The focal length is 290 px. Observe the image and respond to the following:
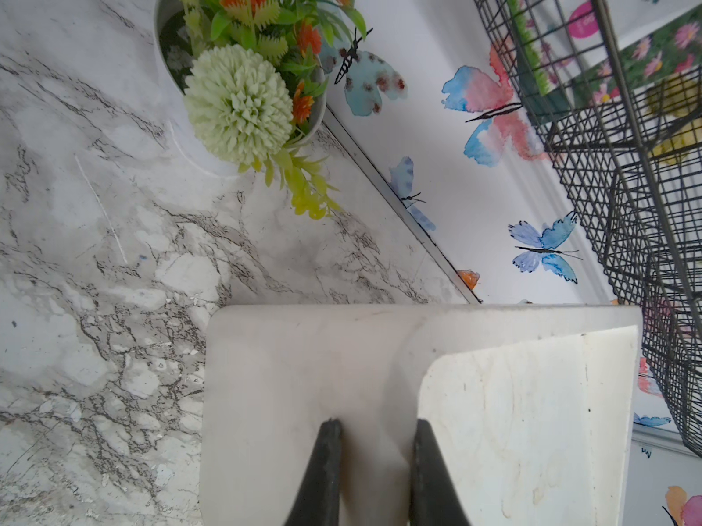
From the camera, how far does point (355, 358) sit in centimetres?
9.2

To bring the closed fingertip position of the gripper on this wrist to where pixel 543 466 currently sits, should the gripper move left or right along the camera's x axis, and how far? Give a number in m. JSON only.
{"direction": "right", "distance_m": 0.134}

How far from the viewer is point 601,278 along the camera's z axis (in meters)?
0.438

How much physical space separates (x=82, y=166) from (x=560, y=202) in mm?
515

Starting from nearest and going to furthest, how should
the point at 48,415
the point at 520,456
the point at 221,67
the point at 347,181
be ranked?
the point at 221,67 → the point at 520,456 → the point at 48,415 → the point at 347,181

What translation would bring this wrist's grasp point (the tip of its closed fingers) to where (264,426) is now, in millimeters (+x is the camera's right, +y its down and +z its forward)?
(-47, 25, 54)

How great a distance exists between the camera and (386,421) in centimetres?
7.9

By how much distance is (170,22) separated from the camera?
214 millimetres

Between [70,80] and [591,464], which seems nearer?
[591,464]

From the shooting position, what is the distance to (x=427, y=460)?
0.076m

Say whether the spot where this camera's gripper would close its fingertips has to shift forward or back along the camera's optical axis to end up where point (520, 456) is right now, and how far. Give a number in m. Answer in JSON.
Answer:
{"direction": "forward", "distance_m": 0.099}

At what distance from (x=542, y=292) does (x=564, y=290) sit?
3.3cm

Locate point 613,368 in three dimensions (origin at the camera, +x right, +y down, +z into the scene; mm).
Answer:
(216, 81, 232)

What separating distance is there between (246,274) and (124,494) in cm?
20.5

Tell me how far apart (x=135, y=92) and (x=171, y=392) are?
0.871 ft

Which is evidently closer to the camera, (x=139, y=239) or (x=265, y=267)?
(x=139, y=239)

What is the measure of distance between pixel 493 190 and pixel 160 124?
0.400m

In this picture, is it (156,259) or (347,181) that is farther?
(347,181)

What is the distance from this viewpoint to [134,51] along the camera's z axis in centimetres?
29.0

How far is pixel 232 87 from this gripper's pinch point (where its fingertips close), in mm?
181

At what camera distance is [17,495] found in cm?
22.4

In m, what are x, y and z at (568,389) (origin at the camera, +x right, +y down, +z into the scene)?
(0.173, 0.094, 0.226)

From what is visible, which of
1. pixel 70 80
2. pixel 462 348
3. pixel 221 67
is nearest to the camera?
pixel 462 348

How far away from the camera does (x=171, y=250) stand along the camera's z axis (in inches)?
11.50

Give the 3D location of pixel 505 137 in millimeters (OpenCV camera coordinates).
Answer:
(184, -140, 347)

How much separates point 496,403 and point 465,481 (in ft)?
0.160

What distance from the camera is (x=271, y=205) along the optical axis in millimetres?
353
